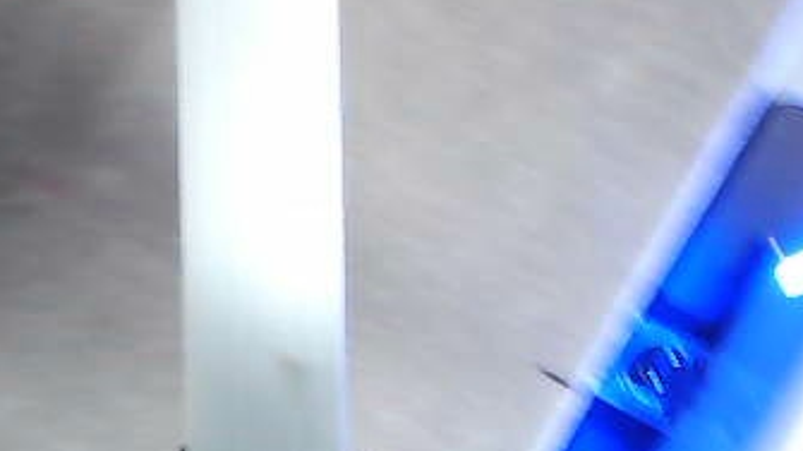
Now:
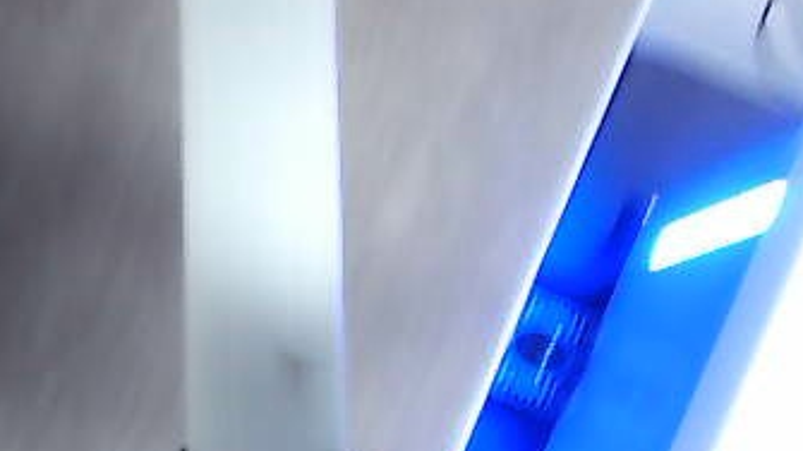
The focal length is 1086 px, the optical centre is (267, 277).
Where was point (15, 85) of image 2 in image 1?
out of view
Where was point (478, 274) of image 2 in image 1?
[685, 133]
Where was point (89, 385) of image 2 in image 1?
hidden
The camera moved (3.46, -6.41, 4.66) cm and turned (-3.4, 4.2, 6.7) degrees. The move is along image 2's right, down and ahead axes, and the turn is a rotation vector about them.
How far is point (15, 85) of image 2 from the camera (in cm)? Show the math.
Match in image 1: out of view, so can't triangulate
Estimated depth ≈ 23.7 cm
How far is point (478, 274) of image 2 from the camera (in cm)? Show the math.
Match in image 1: (685, 133)
Lens distortion: small
With the camera's turn undone = (685, 133) rotated by (3.4, -4.2, -6.7) degrees = (577, 29)
Disparity in y = 29 − 274 = -245 px
Pixels from centre = 29 − 277 = -248 px
Depth = (focal length × move down − pixels from centre × move ahead) / disparity = (1086 × (-6.41) − (-248) × 4.66) / (-245) = (-6961.26 − (-1155.68)) / (-245) = -5805.58 / (-245) = 23.7 cm
